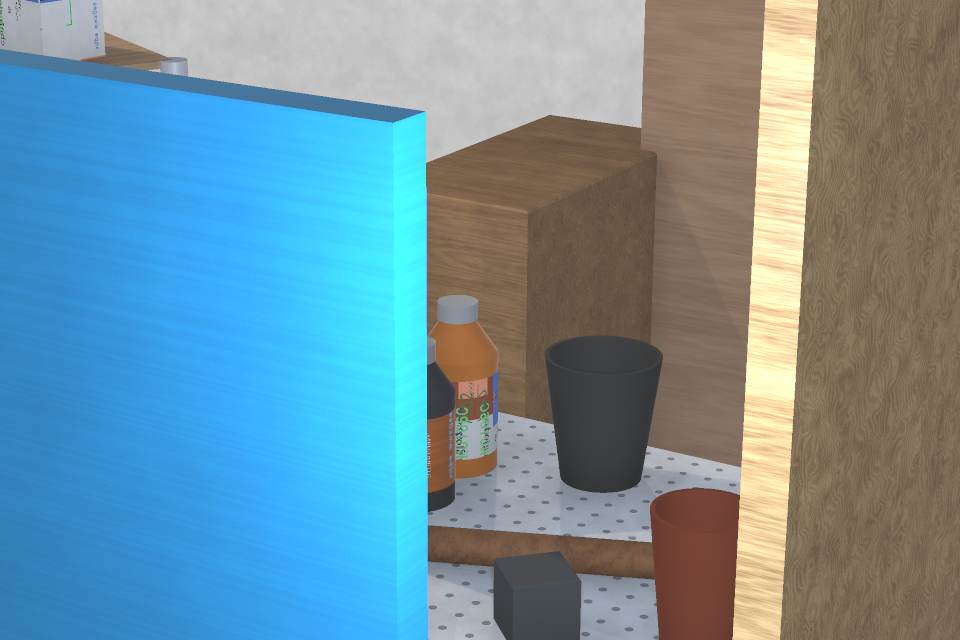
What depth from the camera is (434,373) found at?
1434 millimetres

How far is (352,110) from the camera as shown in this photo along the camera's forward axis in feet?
2.24

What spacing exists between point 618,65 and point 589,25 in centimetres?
10.1

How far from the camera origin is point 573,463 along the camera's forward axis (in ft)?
4.87

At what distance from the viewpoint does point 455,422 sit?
149.3cm

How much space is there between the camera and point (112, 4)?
4.46 meters

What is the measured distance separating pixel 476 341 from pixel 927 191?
26.31 inches

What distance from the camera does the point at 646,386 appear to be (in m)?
1.46

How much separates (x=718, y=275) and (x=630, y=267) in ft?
0.44

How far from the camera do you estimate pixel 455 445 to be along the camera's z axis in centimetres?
149.9

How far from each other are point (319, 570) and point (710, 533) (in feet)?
1.59

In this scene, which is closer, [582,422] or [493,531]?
[493,531]

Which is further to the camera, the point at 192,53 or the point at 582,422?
the point at 192,53

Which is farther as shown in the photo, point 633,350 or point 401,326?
point 633,350

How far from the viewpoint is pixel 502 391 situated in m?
2.82

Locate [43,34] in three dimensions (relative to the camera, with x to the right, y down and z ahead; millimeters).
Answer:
(-314, -205, 1454)

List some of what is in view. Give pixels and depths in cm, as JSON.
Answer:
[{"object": "cup", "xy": [602, 409], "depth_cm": 145.3}, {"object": "block", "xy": [537, 597], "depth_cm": 124.6}]

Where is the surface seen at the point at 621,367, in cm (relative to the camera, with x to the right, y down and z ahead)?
(10.6, 3.6, 152.1)
